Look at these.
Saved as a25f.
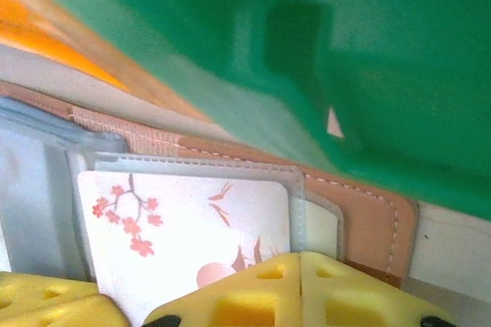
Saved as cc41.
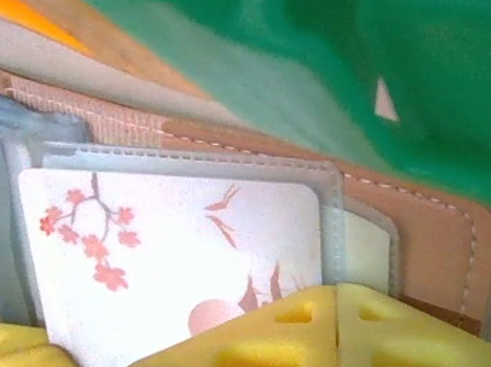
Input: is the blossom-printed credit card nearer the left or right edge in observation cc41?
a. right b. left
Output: b. left
